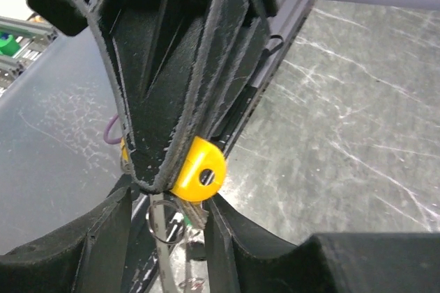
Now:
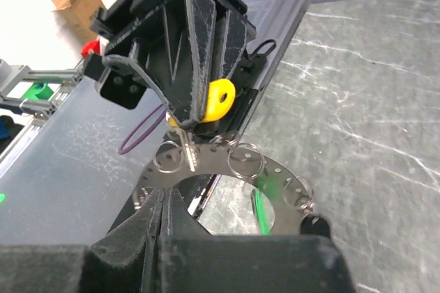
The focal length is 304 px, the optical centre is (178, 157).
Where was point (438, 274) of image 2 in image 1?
out of view
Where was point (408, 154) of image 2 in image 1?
[402, 186]
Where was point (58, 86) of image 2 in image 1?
[26, 41]
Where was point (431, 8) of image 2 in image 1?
[438, 30]
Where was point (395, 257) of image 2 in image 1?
hidden
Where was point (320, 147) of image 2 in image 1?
[318, 164]
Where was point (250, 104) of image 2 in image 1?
[248, 103]
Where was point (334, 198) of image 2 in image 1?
[328, 221]
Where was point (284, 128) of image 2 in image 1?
[283, 137]
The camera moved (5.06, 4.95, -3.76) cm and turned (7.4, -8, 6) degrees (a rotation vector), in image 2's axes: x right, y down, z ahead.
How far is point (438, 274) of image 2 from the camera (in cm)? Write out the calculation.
Match in image 1: out of view, so can't triangulate
Estimated depth ≈ 27.4 cm
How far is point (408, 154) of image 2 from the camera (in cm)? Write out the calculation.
Match in image 1: (402, 186)
Lens distortion: small
With the camera's turn undone = (402, 186) rotated by (-7.4, 8, -6) degrees = (485, 203)
Parallax in x = 485 - 408 = 77 px
Pixels from centre = 485 - 178 = 307 px
Depth = (focal length · move right - pixels from centre · move ahead) / parallax = (304 · 5.06 - 307 · (-3.76)) / 77 = (1538.24 - (-1154.32)) / 77 = 2692.56 / 77 = 35.0 cm
